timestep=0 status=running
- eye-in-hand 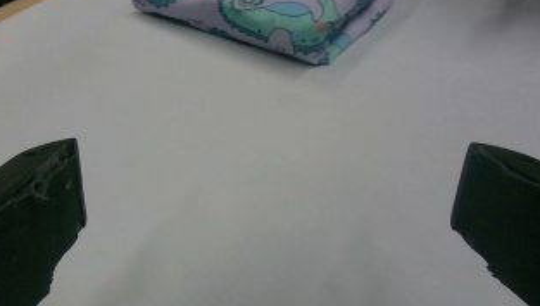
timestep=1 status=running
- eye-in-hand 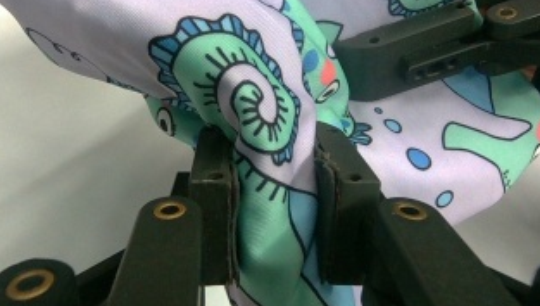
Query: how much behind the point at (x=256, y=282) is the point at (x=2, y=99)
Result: In this image, the point at (x=2, y=99) is behind the point at (x=256, y=282) by roughly 0.135 m.
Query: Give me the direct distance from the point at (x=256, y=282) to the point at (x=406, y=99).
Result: The point at (x=256, y=282) and the point at (x=406, y=99) sit about 0.070 m from each other.
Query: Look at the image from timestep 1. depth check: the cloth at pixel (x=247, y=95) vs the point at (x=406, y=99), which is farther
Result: Between the cloth at pixel (x=247, y=95) and the point at (x=406, y=99), the object deeper in the scene is the point at (x=406, y=99).
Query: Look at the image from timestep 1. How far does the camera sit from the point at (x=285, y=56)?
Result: Measured from the camera, the point at (x=285, y=56) is 0.081 m away.
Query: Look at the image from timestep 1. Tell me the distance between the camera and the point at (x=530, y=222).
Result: The distance from the camera to the point at (x=530, y=222) comes out to 0.343 m.
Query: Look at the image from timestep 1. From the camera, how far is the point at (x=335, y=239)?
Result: The point at (x=335, y=239) is at a depth of 0.078 m.
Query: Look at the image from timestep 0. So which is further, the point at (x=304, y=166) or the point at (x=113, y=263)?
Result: Of the point at (x=304, y=166) and the point at (x=113, y=263), the more remote from the camera is the point at (x=304, y=166).
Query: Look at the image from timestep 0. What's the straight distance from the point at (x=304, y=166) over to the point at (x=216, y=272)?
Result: distance from the point at (x=304, y=166) to the point at (x=216, y=272) is roughly 0.078 m
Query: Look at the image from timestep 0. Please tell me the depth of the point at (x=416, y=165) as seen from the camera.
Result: The z-distance from the camera to the point at (x=416, y=165) is 0.217 m.
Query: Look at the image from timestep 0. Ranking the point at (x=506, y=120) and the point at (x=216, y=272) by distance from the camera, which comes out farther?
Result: Comparing how far the point at (x=506, y=120) and the point at (x=216, y=272) are from the camera, the farther is the point at (x=506, y=120).
